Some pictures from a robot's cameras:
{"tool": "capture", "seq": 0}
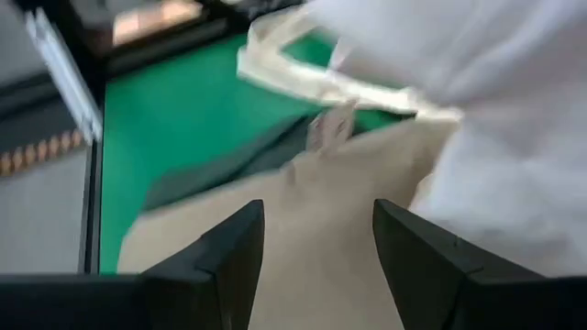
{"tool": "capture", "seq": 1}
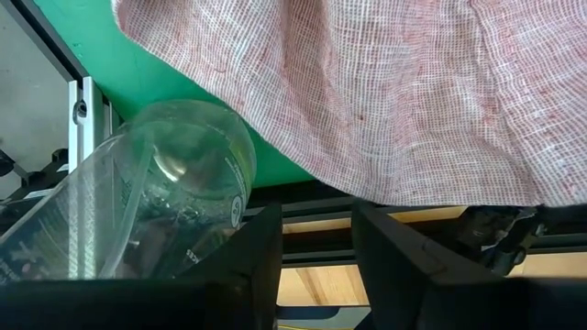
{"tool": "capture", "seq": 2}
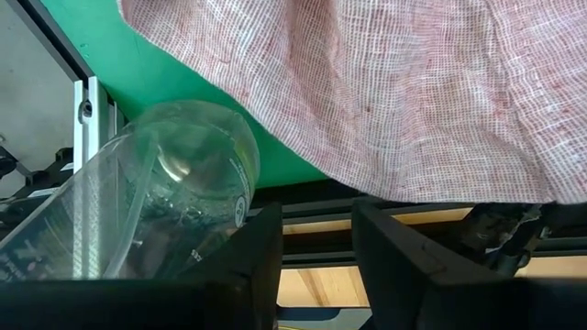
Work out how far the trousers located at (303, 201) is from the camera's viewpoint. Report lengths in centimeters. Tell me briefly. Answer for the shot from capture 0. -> I'd say 21.3 centimetres.
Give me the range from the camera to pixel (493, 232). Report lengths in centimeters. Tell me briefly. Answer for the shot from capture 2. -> About 13.7 centimetres.
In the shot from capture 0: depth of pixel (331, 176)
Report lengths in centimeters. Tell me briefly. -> Close to 22.1 centimetres.
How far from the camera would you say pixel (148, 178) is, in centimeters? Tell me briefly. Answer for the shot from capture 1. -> Close to 15.0 centimetres.
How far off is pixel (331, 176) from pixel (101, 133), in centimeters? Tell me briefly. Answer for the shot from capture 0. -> It comes to 31.5 centimetres.
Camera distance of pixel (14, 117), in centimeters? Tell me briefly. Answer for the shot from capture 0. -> Roughly 42.0 centimetres.
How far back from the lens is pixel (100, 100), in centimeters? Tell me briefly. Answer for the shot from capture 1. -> 17.5 centimetres, roughly.
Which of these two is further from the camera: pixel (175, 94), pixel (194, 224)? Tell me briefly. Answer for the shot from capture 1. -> Pixel (175, 94) is deeper.
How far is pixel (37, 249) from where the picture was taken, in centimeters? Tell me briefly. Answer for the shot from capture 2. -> I'd say 11.7 centimetres.
